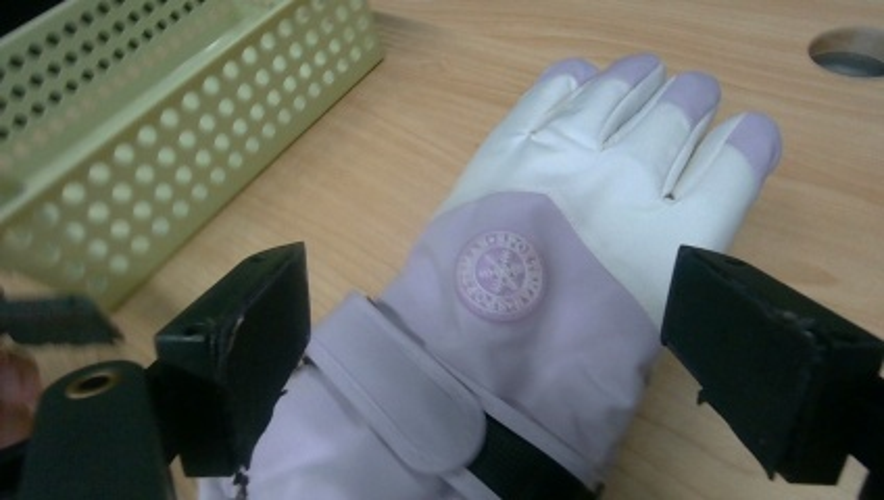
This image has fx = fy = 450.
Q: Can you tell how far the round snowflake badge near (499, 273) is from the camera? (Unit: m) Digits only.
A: 0.139
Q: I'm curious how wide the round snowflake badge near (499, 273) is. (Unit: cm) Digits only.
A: 2.7
